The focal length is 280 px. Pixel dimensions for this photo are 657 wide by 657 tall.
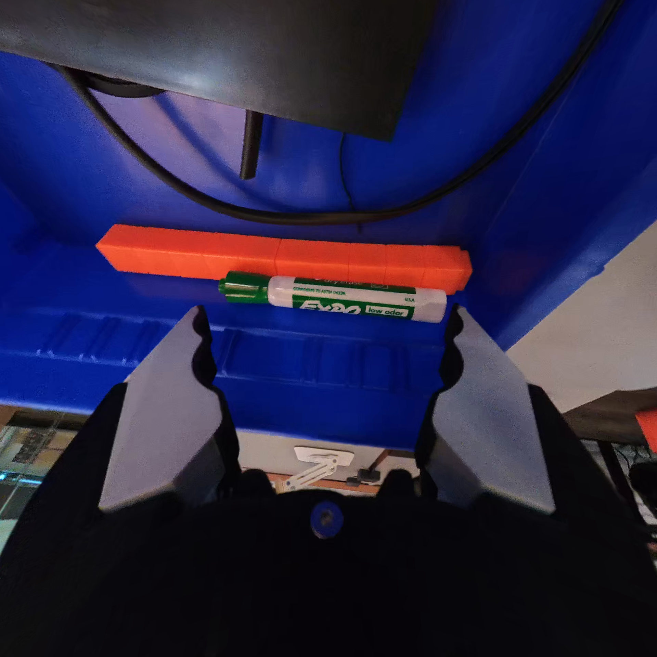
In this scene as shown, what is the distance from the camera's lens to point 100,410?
0.074 m

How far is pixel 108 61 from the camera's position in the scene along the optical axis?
0.269 ft

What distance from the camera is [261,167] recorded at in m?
0.127

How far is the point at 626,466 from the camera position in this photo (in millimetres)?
2512

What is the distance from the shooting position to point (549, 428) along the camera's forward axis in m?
0.069

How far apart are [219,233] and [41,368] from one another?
0.115 metres

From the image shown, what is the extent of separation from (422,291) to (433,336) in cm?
2.8

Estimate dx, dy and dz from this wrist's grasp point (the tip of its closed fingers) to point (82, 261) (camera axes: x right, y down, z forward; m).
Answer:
(-0.155, -0.027, 0.022)

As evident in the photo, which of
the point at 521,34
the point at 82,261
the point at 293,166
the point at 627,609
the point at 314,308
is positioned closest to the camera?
the point at 627,609

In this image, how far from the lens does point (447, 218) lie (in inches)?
5.44

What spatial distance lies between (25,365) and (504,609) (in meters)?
0.210

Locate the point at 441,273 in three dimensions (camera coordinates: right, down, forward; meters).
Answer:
(0.059, -0.028, 0.143)

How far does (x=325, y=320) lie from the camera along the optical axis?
6.23 inches

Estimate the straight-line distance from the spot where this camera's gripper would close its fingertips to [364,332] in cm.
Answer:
2.7

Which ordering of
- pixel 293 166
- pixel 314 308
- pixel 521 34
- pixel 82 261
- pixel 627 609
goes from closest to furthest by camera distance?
pixel 627 609
pixel 521 34
pixel 293 166
pixel 314 308
pixel 82 261

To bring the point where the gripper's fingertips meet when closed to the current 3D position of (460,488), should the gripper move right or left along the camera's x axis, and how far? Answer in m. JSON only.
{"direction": "right", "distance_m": 0.030}

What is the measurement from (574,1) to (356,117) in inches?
2.92

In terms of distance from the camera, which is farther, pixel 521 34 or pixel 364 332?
pixel 364 332

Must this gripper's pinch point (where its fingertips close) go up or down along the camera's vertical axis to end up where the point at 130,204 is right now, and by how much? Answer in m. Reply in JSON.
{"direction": "up", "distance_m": 0.053}

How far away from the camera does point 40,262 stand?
17.0 centimetres

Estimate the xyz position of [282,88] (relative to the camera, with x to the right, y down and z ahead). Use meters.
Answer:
(-0.012, -0.061, 0.070)

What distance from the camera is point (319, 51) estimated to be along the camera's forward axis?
63 mm

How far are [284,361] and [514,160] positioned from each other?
0.452ft

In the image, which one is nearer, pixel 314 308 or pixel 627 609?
pixel 627 609

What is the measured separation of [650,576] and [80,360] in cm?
21.0

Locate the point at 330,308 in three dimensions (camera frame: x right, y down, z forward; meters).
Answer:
(0.001, -0.011, 0.149)
